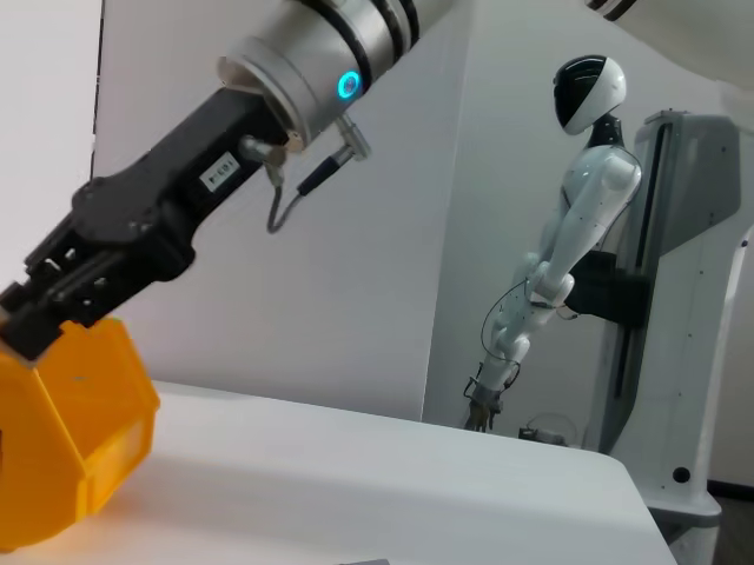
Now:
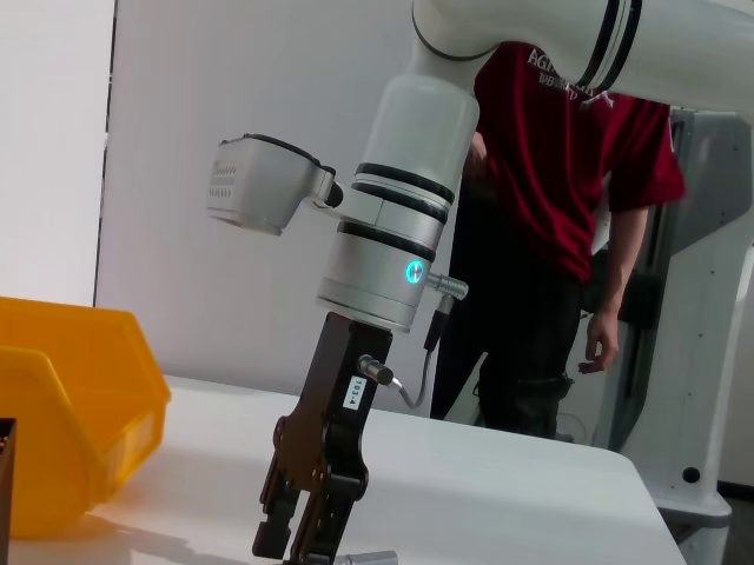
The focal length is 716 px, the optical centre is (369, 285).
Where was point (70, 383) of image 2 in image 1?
[57, 390]
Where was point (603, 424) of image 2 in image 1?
[593, 425]
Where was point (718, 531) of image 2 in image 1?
[708, 530]
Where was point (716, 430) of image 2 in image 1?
[706, 430]
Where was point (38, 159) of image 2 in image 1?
[24, 163]
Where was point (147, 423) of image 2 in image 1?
[136, 430]
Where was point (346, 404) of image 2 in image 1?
moved
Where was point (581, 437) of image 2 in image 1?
[571, 438]
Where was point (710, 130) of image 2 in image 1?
[699, 131]
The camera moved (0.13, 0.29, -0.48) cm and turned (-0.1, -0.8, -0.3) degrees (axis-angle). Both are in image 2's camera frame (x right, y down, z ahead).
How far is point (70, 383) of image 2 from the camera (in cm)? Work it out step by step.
Match in image 1: (57, 390)
Lens distortion: small
With the camera's turn undone = (57, 390) rotated by (0.1, 0.8, 0.3) degrees = (68, 387)
Parallax in y = 387 - 383 = 4 px, too small to triangulate
Estimated depth ~ 53.1 cm
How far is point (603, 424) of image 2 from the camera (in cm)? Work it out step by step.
Match in image 1: (593, 425)
Lens distortion: small
With the camera's turn undone = (593, 425) rotated by (0.1, 0.8, 0.3) degrees = (603, 426)
Parallax in y = 426 - 424 = 2 px, too small to triangulate
Estimated depth ~ 208.0 cm
